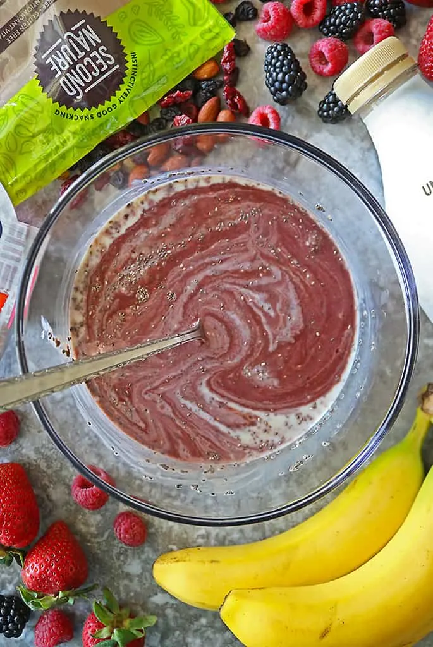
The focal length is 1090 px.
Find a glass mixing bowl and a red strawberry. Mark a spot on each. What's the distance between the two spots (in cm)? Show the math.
Glass mixing bowl: pixel (363, 376), depth: about 54.1 cm
Red strawberry: pixel (54, 563), depth: about 56.0 cm
Difference across the image: about 18.4 cm
Depth difference = 56.0 - 54.1 = 1.9 cm
Distance = sqrt(difference across the image^2 + depth difference^2) = sqrt(18.4^2 + 1.9^2) = 18.5 cm
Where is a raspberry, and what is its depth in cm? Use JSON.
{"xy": [90, 489], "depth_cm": 56.1}
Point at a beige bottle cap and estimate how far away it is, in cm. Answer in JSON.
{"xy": [373, 72], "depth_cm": 50.3}
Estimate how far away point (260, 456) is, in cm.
54.7
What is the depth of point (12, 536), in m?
0.56
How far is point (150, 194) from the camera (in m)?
0.55
